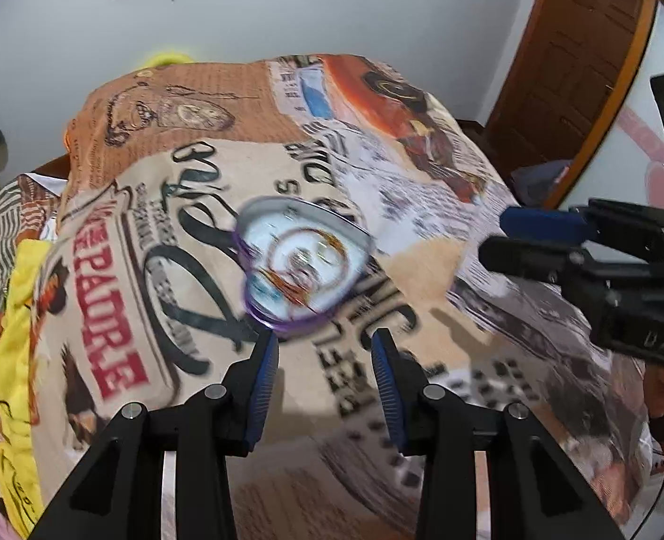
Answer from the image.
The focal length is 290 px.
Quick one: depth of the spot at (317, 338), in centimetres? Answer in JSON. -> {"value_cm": 19.7}
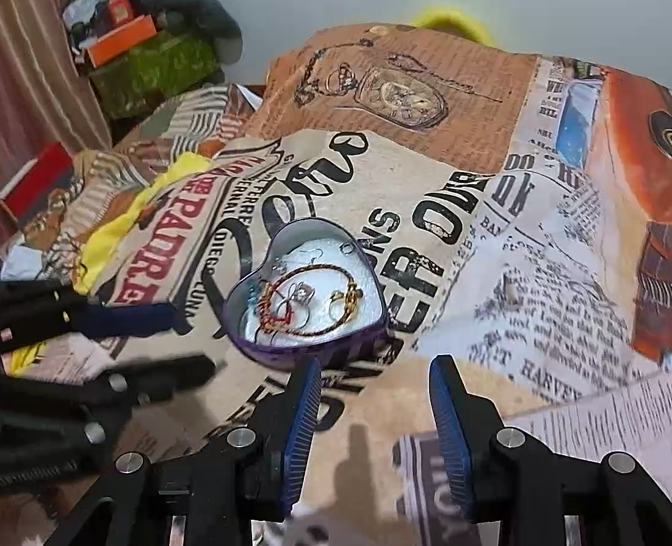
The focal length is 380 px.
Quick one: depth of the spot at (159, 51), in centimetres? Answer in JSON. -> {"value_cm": 121.5}
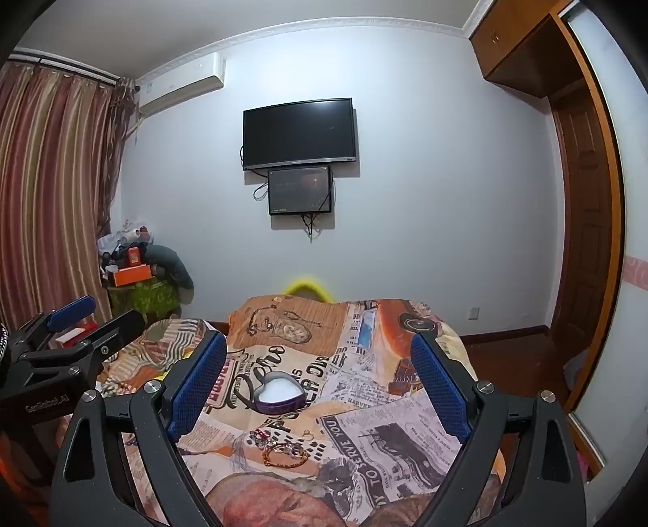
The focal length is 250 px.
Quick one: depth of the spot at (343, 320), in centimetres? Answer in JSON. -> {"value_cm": 93.4}
